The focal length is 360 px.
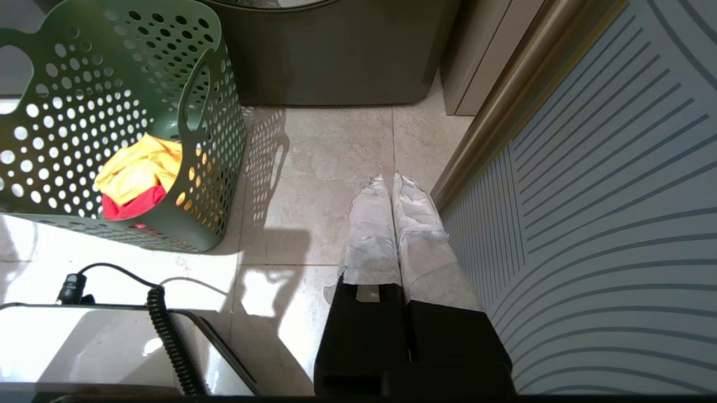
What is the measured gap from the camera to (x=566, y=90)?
0.874ft

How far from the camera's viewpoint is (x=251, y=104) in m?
0.833

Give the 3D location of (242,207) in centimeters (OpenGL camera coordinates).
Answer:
(-25.2, -0.6, -75.4)

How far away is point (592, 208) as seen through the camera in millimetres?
239

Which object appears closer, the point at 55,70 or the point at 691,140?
the point at 691,140

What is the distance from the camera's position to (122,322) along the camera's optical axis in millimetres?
453

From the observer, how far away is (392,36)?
2.110 feet

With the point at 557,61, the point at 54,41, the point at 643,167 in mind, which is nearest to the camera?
the point at 643,167

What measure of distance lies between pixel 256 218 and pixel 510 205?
0.535 metres

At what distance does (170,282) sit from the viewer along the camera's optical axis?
2.278 feet

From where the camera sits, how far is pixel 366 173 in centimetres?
79.3

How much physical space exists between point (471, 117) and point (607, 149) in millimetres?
651

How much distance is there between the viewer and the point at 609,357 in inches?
8.87

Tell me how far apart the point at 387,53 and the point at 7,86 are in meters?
0.815

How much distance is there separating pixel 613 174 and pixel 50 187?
2.362ft

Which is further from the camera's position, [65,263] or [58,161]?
[65,263]

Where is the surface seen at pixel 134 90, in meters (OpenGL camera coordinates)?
(-0.454, 0.225, -0.705)

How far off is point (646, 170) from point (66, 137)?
745 mm

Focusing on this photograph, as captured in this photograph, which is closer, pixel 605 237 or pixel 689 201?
pixel 689 201

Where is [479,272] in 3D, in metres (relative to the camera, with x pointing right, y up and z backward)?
(0.139, -0.083, -0.437)

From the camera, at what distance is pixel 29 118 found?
20.36 inches

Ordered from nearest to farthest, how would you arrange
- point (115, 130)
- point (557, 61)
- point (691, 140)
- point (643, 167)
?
1. point (691, 140)
2. point (643, 167)
3. point (557, 61)
4. point (115, 130)

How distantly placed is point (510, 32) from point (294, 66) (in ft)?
1.289
